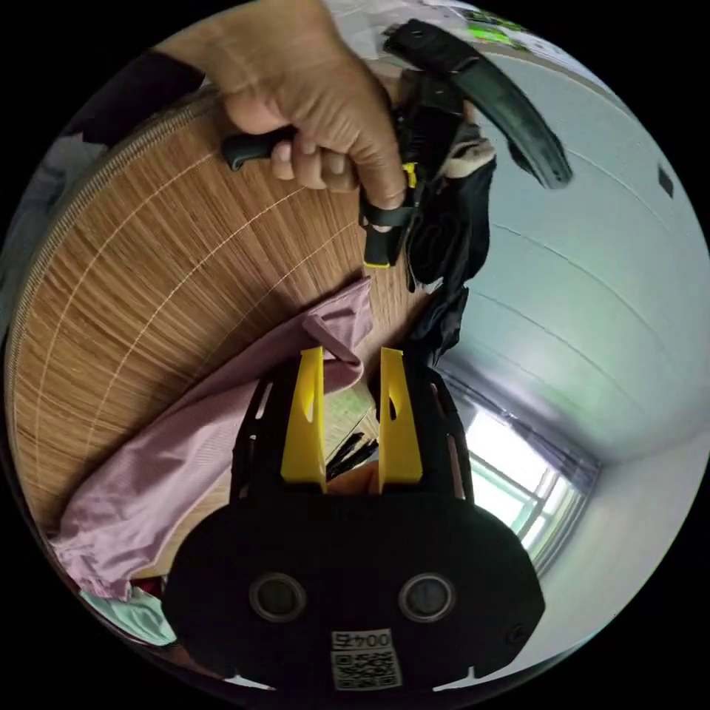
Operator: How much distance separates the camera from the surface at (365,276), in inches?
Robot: 11.8
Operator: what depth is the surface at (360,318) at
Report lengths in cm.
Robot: 35.0
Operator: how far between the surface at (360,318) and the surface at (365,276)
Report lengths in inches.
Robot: 3.0
